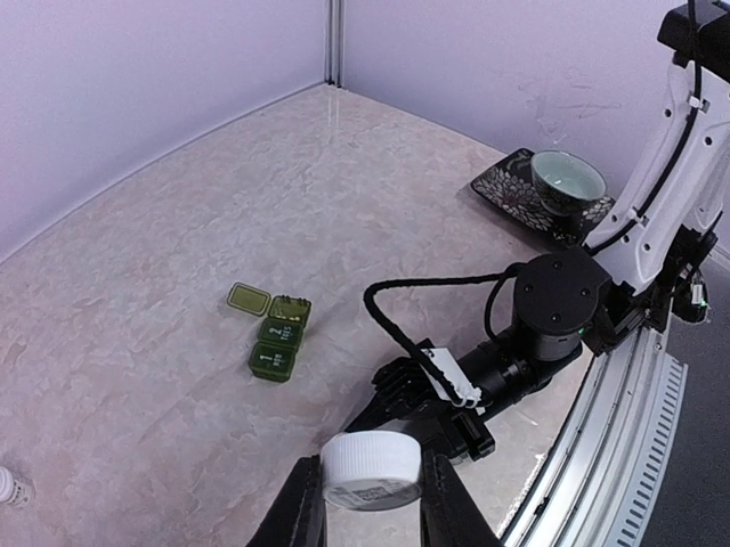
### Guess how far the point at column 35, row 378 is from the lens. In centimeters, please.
33.4 centimeters.

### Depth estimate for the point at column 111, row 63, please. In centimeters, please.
47.9 centimeters.

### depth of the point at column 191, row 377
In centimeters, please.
36.0 centimeters.

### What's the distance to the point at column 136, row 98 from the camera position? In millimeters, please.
551 millimeters.

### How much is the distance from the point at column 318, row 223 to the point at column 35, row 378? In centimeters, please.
40.2 centimeters.

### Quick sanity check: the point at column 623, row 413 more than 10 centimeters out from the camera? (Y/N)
Y.

